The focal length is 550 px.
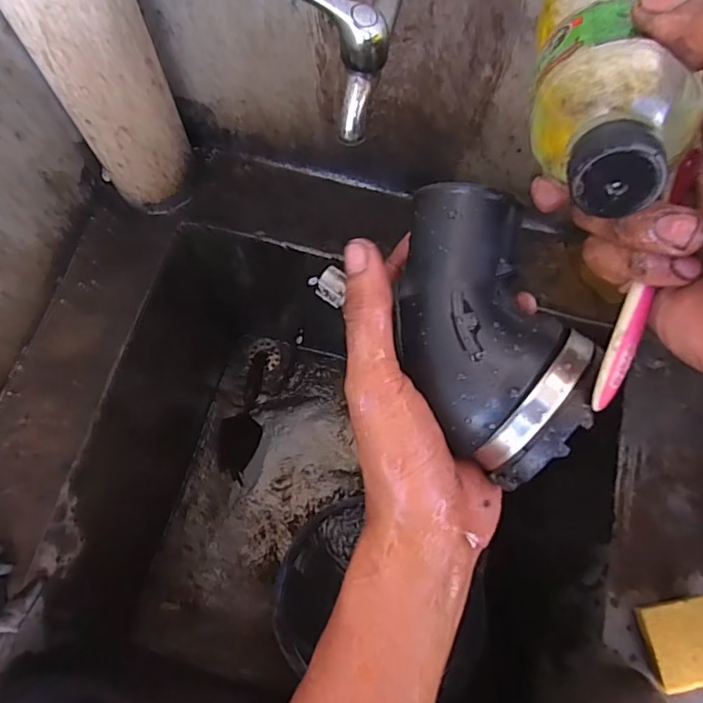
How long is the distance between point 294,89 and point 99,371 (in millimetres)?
398

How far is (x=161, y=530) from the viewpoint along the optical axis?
1.01 meters

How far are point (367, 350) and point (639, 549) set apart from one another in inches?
21.09

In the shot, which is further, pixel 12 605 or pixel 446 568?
pixel 12 605

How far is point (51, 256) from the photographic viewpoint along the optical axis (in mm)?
645

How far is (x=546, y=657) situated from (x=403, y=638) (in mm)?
586

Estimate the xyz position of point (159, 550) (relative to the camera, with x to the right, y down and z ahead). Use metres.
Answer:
(-0.347, 0.356, 0.998)

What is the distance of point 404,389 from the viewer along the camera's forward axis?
251 millimetres

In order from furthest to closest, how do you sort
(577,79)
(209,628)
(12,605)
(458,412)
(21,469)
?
1. (209,628)
2. (21,469)
3. (12,605)
4. (458,412)
5. (577,79)

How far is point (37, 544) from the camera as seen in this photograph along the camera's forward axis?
595mm

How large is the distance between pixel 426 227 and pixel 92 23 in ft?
1.22

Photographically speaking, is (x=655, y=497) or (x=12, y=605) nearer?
(x=12, y=605)

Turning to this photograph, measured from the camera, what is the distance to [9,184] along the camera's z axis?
1.764 ft

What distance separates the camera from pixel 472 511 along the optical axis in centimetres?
26.0

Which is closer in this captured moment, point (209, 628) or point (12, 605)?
point (12, 605)

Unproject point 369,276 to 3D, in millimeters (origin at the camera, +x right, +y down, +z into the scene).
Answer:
(8, -34, 247)

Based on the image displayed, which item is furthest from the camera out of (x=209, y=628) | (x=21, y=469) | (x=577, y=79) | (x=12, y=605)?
(x=209, y=628)

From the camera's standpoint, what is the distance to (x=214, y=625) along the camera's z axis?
3.243 feet

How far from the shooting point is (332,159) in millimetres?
702

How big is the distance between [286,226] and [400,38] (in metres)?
0.35

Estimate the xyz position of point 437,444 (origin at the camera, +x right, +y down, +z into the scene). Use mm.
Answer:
(39, 42, 252)

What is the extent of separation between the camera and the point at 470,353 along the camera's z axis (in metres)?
0.24

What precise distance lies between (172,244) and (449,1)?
433mm
